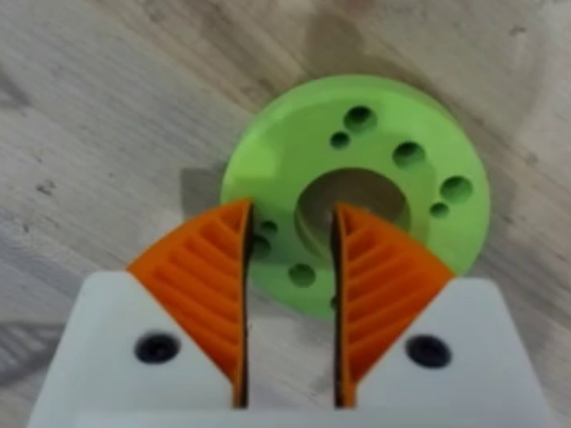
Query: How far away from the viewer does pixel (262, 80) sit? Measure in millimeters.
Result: about 197 millimeters
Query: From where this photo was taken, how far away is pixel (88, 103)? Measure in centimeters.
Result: about 20.6 centimeters
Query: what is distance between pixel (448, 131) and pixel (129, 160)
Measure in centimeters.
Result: about 11.2 centimeters
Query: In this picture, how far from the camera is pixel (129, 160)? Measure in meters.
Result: about 0.216 meters
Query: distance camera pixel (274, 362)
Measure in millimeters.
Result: about 256 millimeters
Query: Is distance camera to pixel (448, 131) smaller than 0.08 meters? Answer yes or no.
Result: no
